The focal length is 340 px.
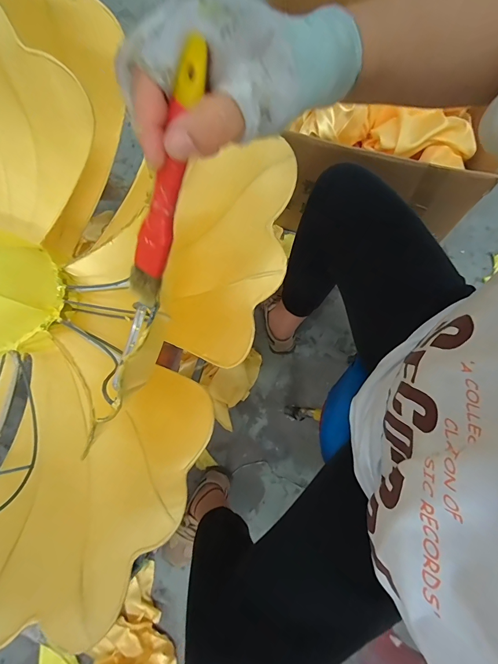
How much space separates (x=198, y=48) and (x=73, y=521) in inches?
20.67

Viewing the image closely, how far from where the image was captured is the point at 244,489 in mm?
849

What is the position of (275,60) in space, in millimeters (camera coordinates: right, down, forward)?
(13, -134, 166)

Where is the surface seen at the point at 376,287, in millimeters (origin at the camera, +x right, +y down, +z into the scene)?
(232, -80, 610)

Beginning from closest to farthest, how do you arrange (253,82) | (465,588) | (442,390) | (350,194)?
(253,82) → (465,588) → (442,390) → (350,194)

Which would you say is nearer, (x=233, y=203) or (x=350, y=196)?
(x=233, y=203)

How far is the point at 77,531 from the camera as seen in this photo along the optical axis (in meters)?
0.44

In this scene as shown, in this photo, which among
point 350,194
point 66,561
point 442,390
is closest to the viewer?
point 442,390

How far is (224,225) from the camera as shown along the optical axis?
0.46 m

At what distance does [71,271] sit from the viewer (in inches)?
21.12

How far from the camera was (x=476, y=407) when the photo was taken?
213 mm

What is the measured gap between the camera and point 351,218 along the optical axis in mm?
594

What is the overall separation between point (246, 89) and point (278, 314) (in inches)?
27.81

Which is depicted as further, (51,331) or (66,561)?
(51,331)

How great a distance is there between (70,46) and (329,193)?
17.31 inches

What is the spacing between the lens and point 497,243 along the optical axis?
990 millimetres

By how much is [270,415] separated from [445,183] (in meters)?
0.69

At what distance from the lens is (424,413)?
0.841ft

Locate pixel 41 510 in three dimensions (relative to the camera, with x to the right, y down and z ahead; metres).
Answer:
(-0.280, 0.240, 0.453)

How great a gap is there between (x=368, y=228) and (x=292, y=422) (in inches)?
20.61

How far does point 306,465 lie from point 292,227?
67.5 centimetres

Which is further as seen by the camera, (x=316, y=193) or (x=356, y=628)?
(x=316, y=193)

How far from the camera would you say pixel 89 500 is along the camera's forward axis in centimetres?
47.2
